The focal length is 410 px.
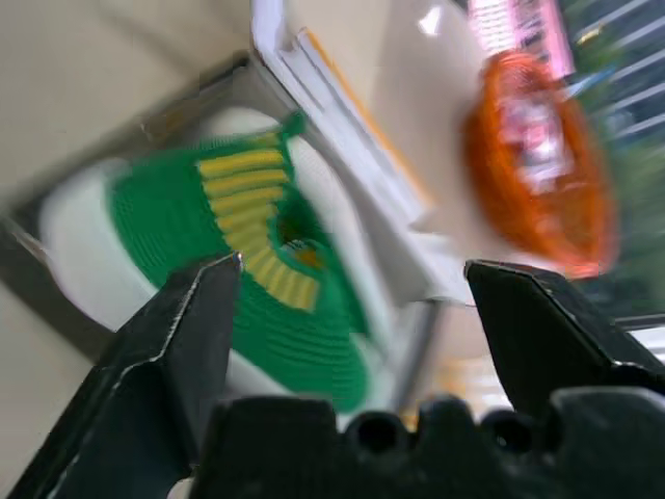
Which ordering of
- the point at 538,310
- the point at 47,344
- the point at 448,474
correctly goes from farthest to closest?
the point at 47,344, the point at 538,310, the point at 448,474

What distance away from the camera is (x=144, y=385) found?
5.8 cm

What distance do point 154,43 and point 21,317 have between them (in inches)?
5.60

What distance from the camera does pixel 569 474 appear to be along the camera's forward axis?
45 millimetres

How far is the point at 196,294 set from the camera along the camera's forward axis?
7.0 cm

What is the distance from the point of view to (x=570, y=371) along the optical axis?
6.4 centimetres

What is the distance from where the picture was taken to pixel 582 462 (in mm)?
46

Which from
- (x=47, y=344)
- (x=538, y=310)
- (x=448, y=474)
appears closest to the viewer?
(x=448, y=474)

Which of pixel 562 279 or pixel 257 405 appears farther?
pixel 562 279

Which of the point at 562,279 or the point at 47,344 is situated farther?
the point at 47,344

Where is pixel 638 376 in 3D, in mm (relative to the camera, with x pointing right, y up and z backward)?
(45, -18, -58)

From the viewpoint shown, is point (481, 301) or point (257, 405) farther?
point (481, 301)

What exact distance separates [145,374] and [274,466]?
0.024 meters

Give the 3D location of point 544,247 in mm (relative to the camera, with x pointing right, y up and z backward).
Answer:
(185, 1, -347)

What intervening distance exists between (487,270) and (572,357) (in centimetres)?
3.2

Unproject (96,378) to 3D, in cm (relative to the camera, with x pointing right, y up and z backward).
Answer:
(-3.2, -1.8, -5.6)

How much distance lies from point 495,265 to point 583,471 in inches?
2.02

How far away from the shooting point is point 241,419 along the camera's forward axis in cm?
5.1

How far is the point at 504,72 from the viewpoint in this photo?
0.385 meters

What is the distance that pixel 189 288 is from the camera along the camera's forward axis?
0.071 metres

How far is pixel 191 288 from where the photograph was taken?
7.1 centimetres

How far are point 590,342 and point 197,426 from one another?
0.062 meters
